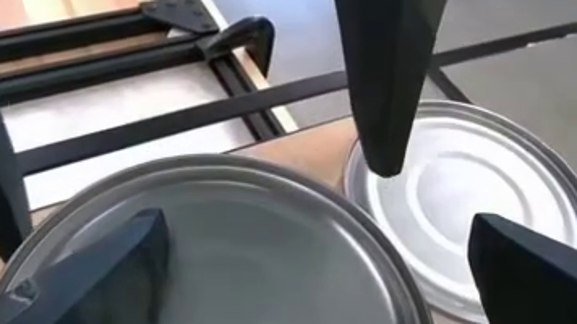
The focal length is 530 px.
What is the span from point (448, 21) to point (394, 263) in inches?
74.54

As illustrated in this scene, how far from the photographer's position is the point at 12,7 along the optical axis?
444mm

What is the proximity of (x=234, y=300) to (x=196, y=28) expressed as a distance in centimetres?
37.3

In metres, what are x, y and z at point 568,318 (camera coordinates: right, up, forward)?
(0.041, -0.023, 0.078)

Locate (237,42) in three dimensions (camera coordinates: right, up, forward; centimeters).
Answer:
(-4.2, 9.8, 43.0)

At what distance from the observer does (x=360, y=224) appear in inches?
4.63

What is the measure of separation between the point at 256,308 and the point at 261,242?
1.4cm

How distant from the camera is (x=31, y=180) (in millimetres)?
343

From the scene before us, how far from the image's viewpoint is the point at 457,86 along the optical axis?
1.698 meters

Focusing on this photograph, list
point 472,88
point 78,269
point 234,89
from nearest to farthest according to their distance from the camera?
point 78,269, point 234,89, point 472,88

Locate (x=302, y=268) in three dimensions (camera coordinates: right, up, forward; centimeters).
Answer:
(0.3, -2.3, 11.3)

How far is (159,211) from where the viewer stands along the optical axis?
0.107 metres

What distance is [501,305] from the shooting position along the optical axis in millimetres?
96

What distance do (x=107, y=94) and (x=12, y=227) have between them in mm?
327

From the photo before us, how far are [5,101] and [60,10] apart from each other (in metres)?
0.109

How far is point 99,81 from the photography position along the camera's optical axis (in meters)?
0.408

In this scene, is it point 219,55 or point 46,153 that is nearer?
point 46,153

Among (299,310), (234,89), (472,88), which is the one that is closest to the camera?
(299,310)

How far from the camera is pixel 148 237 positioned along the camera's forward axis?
0.307 ft

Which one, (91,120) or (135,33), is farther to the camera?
(135,33)

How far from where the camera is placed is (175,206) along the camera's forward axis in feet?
0.378

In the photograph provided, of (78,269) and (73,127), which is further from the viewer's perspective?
(73,127)

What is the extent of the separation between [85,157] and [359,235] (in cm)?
27.8
